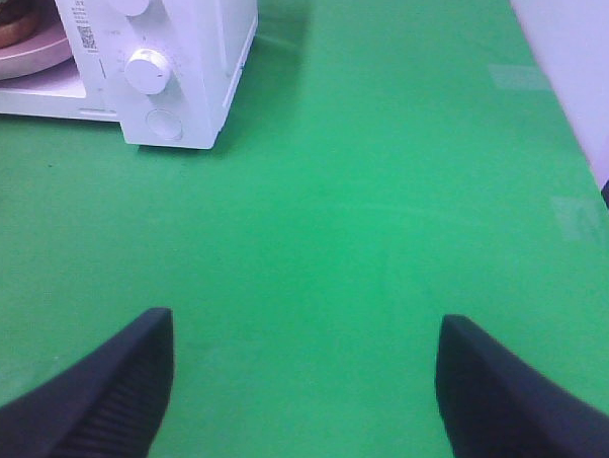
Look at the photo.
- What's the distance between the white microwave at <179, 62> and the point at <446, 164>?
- About 29.0 cm.
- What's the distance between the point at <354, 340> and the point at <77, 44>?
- About 34.9 cm.
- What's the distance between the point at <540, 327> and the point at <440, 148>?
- About 22.8 cm.
